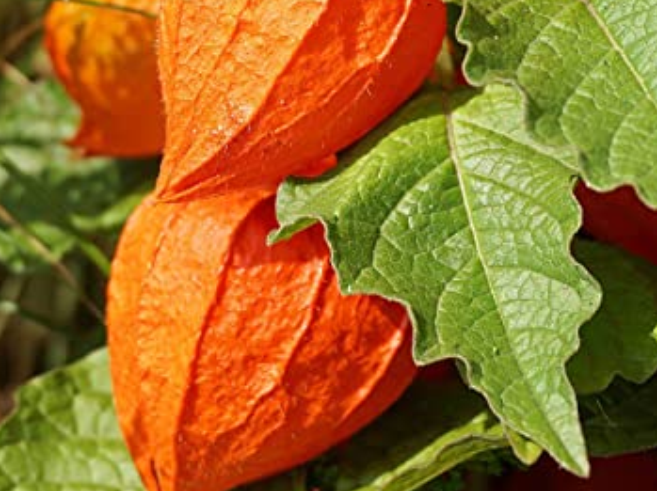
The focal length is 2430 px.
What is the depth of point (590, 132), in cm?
32.6
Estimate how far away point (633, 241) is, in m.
0.375
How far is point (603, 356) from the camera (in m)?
0.358
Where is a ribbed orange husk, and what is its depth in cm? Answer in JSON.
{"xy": [240, 348], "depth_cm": 35.9}
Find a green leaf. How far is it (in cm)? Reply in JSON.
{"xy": [465, 249], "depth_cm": 35.0}
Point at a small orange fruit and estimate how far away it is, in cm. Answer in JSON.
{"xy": [112, 47], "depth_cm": 42.9}
